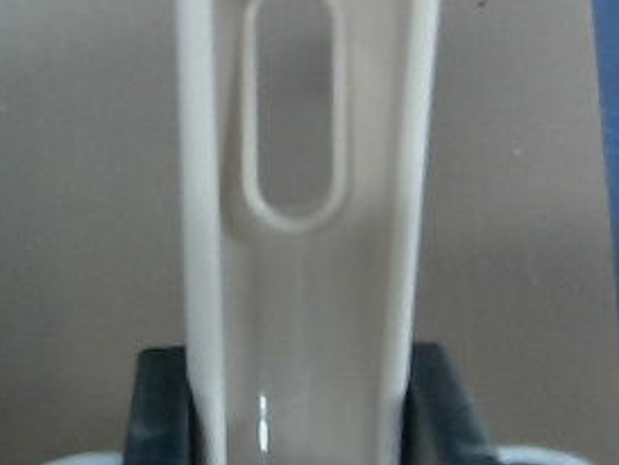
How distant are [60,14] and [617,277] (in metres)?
0.131

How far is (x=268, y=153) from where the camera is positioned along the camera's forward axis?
22.1 centimetres

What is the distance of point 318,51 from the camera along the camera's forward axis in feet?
0.720

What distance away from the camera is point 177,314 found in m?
0.221

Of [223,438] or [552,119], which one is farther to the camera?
[552,119]

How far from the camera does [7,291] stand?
0.703 ft

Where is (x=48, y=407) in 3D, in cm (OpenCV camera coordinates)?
(-5.4, 3.6, 21.8)

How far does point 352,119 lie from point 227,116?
0.69 inches

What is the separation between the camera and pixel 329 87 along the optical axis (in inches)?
8.69

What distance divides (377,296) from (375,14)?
0.126 ft

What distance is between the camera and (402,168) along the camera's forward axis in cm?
13.9

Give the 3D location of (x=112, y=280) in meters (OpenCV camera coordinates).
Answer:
(-0.041, 0.010, 0.218)

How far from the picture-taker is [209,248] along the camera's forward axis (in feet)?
0.442

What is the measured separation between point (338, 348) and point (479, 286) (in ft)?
0.270

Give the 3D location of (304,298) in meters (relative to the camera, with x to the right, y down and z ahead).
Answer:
(-0.001, 0.009, 0.155)

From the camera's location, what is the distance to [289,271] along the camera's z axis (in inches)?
6.07

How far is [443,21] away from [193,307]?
0.110m

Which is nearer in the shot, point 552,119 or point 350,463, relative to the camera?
point 350,463

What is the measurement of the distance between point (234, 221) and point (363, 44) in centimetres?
3.1

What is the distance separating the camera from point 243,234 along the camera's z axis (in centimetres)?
15.2
